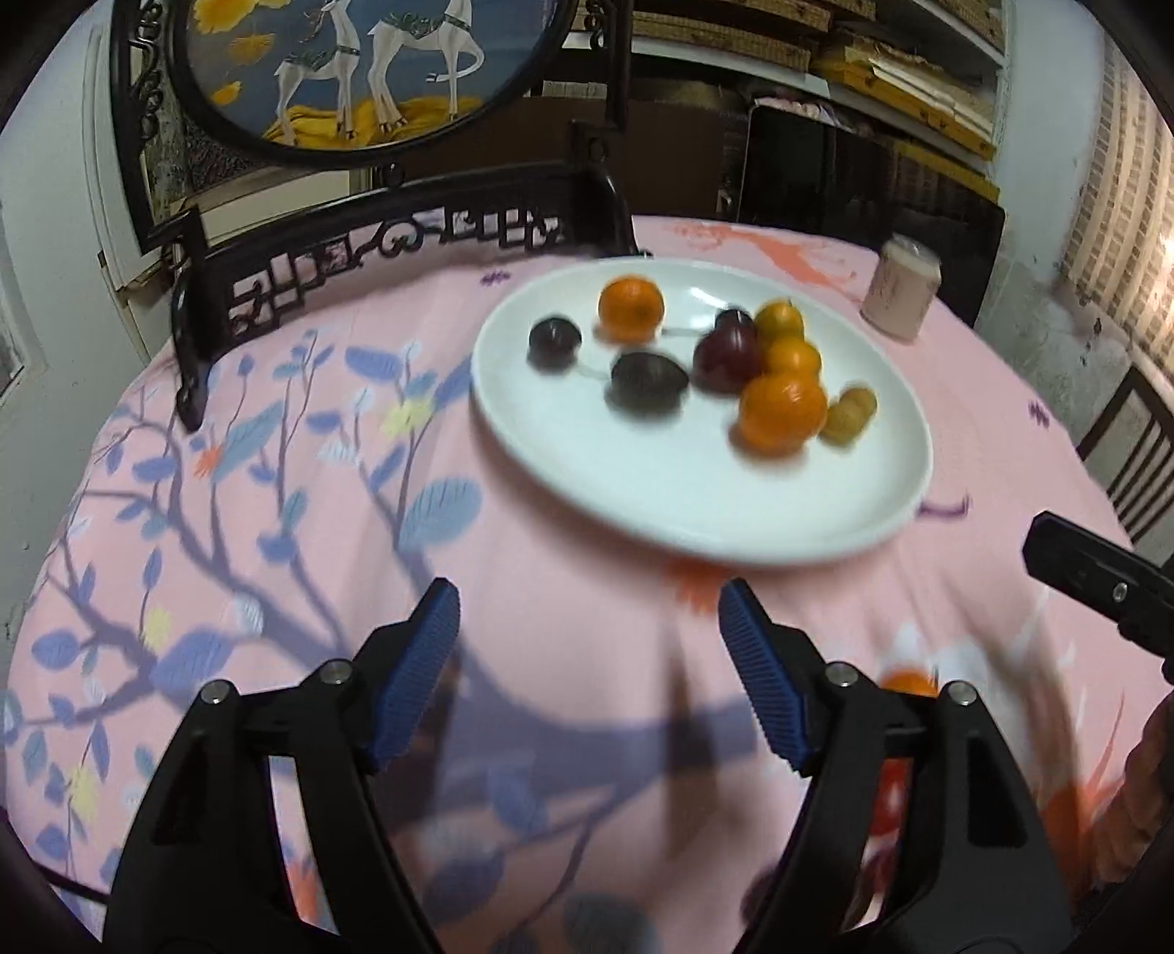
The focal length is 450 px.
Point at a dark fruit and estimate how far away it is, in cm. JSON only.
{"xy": [556, 339], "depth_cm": 23.6}
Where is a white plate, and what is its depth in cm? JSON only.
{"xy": [674, 485], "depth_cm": 20.1}
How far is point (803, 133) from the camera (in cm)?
172.9
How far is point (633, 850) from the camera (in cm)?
10.3
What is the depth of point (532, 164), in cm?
31.1
